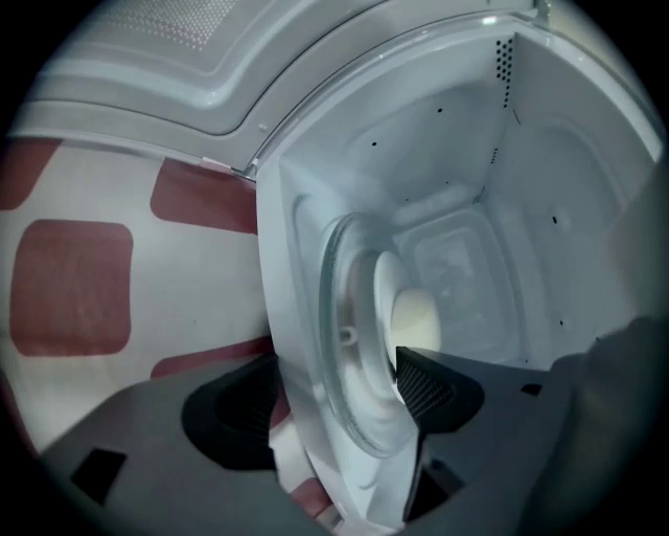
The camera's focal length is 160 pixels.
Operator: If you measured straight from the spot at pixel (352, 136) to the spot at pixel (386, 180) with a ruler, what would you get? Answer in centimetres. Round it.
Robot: 9 cm
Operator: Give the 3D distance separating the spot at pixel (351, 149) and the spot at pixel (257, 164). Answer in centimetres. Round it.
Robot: 7 cm
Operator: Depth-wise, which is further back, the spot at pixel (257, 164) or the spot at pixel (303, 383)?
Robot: the spot at pixel (257, 164)
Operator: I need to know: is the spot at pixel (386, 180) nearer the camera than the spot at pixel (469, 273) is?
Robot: yes
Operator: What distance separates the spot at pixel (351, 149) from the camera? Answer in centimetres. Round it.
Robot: 10 cm
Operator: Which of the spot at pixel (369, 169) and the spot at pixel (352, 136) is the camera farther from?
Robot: the spot at pixel (369, 169)
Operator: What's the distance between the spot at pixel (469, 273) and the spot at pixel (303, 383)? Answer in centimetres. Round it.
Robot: 30 cm
